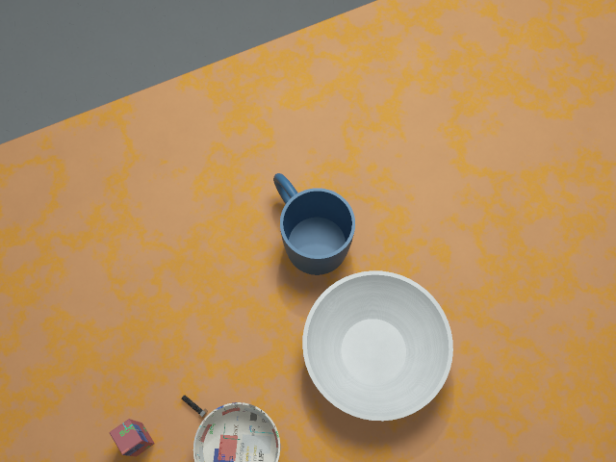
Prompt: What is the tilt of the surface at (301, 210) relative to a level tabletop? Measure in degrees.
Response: Approx. 87°

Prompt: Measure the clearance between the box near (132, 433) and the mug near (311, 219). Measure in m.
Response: Approx. 0.22 meters

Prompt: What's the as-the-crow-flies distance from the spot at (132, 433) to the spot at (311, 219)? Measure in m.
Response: Approx. 0.29 meters

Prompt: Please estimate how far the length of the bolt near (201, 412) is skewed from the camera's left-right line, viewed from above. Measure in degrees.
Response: Approx. 38°

